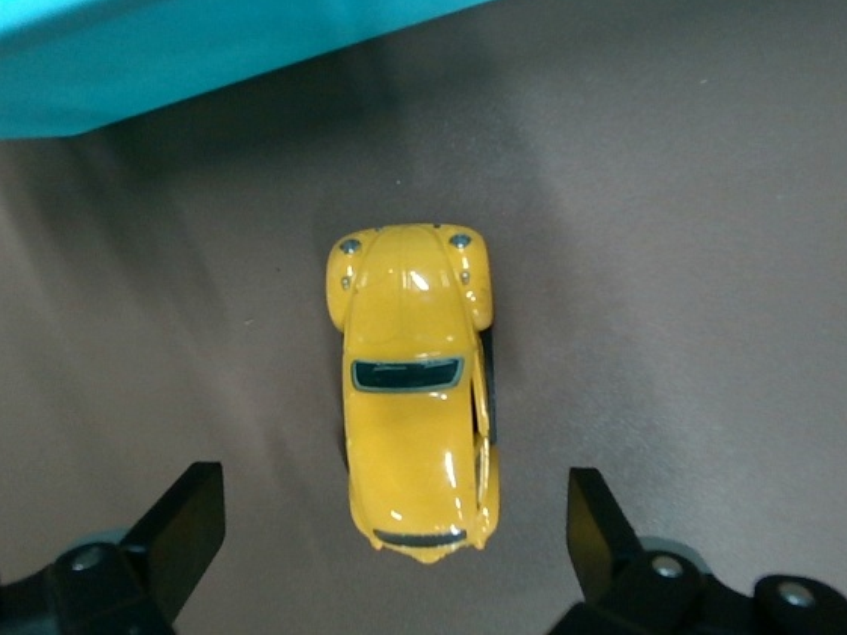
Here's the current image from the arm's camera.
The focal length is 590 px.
### my fingertips and the car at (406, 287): how far apart?
Close to 6.0 cm.

